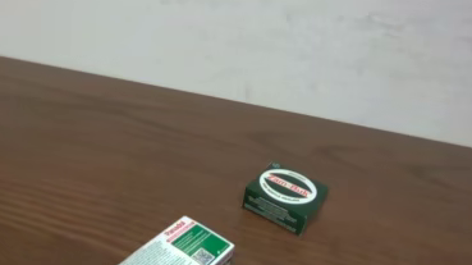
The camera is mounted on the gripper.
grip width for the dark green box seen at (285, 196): 6.4cm
